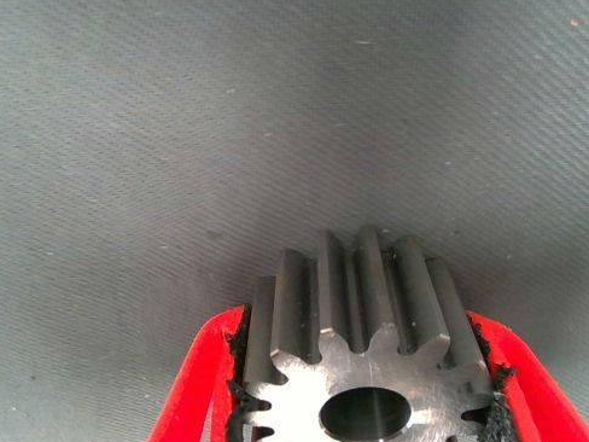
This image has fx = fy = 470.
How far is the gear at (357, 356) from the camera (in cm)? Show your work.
Physical size ~ 3.7 cm
Endpoints: (246, 372), (474, 340)
Size in the image = sqrt((474 - 246)**2 + (372 - 340)**2) = 230 px
Distance from the camera = focal length * physical size / size in the image = 470 * 3.7 / 230 = 7.6 cm
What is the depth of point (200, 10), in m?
0.066
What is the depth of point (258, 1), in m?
0.066
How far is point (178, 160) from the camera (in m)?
0.077
